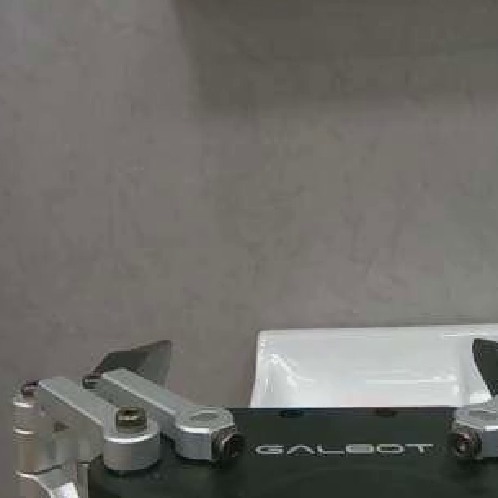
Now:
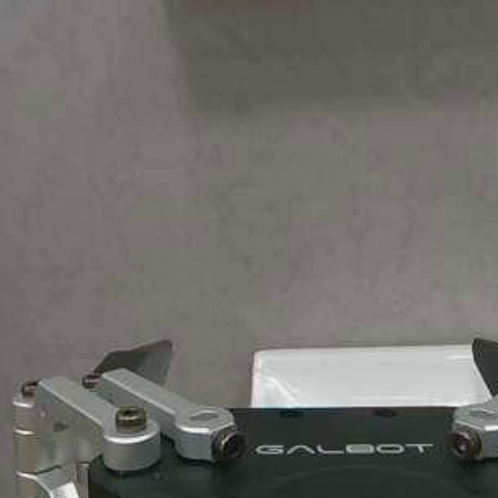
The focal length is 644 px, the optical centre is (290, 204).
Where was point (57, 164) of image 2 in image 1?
[78, 159]
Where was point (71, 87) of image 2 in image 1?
[90, 89]
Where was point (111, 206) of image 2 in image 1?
[127, 198]
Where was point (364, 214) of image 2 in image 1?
[359, 205]
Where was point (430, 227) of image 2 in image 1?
[419, 217]
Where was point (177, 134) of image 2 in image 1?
[187, 132]
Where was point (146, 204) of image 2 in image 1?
[159, 196]
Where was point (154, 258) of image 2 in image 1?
[166, 246]
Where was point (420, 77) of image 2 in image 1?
[410, 80]
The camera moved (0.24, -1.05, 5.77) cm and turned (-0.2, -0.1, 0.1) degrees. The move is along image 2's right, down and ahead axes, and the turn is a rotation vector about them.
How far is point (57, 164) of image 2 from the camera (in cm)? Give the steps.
Match in image 1: (78, 159)
Lens distortion: small
Corrected for the turn = (78, 159) rotated by (0.2, 0.1, -0.1) degrees = (79, 157)
Shift in x = 79 − 57 = 22 px
Pixels from centre = 79 − 290 = -211 px
Depth = (focal length × move right − pixels from centre × move ahead) ÷ shift = (644 × 0.24 − (-211) × 5.77) ÷ 22 = (154.56 − (-1217.47)) ÷ 22 = 1372.03 ÷ 22 = 62.4 cm
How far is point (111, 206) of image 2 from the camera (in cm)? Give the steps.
Match in image 1: (127, 198)
Lens distortion: small
Corrected for the turn = (127, 198) rotated by (0.2, 0.1, -0.1) degrees = (128, 196)
Shift in x = 128 − 111 = 17 px
Pixels from centre = 128 − 290 = -162 px
Depth = (focal length × move right − pixels from centre × move ahead) ÷ shift = (644 × 0.24 − (-162) × 5.77) ÷ 17 = (154.56 − (-934.74)) ÷ 17 = 1089.3 ÷ 17 = 64.1 cm
